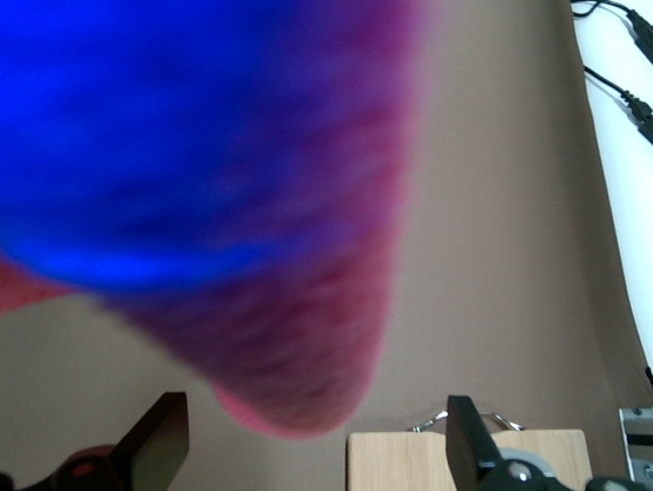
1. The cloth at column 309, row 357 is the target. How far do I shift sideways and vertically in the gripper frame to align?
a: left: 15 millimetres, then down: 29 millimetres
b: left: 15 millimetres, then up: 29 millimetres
a
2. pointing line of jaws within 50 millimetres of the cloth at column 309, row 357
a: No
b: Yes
b
